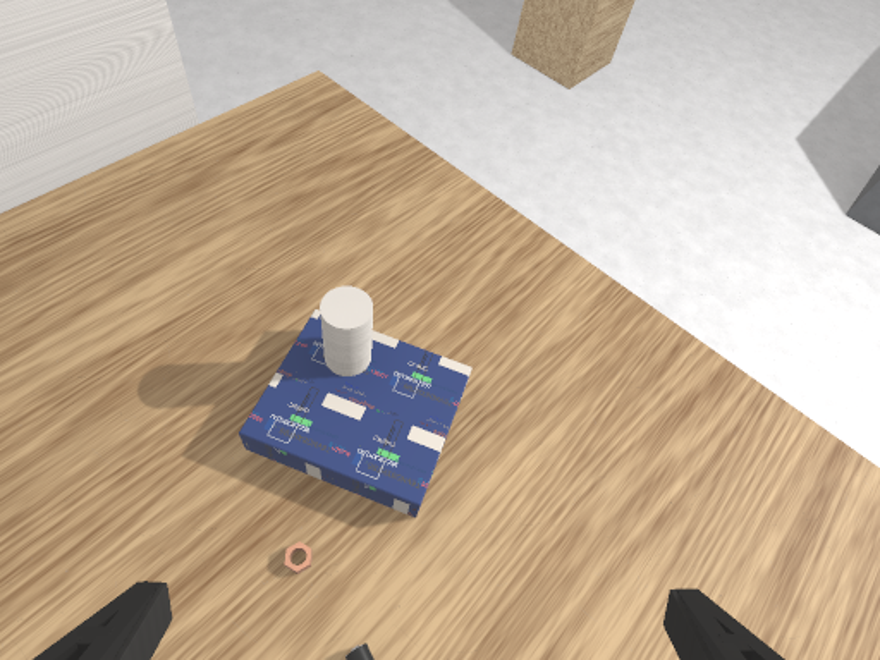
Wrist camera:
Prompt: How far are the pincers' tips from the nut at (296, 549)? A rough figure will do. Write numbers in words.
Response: Two hundred seventy-eight millimetres

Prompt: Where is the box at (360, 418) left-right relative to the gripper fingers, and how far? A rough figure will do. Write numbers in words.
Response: Left forty-eight millimetres

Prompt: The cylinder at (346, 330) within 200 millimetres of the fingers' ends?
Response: No

